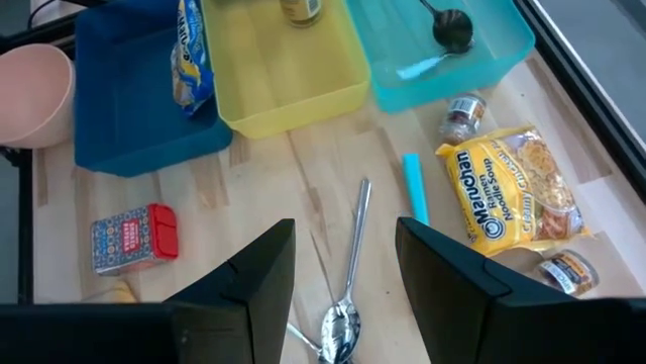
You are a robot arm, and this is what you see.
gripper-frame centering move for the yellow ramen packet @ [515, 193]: 191 millimetres to the right and 78 millimetres down.
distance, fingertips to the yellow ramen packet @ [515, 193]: 299 millimetres.
